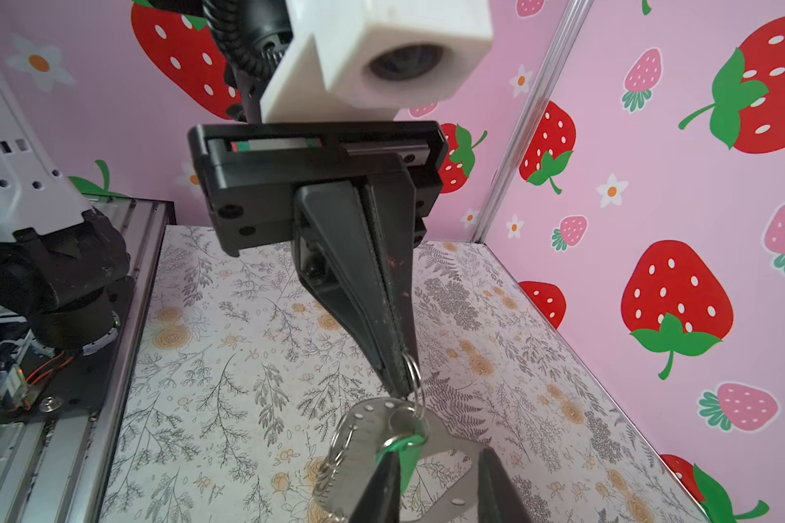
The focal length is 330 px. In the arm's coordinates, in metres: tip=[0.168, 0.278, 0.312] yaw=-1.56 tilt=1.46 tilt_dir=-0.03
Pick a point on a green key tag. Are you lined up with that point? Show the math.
Green key tag: pixel (416, 440)
Where the gripper would land if it went straight down: below the image
Gap right in the image ~ -0.001 m
Gap up in the image ~ 0.018 m
Image right, in the arm's axes = (cos(yaw), sin(yaw)) = (cos(-1.56), sin(-1.56)) = (0.011, -1.000)
Image up, in the arm's axes = (-sin(yaw), cos(yaw)) = (1.000, 0.011)
Move = gap right * image right + gap up * image up = -0.001 * (0.011, -1.000) + 0.018 * (1.000, 0.011) = (0.018, 0.001) m
Goal = tip + move = (0.168, 0.278) + (0.018, 0.001) = (0.186, 0.279) m
Distance to move = sqrt(0.018**2 + 0.001**2) = 0.018 m
Lined up (within 0.02 m)? 0.018 < 0.02, so yes
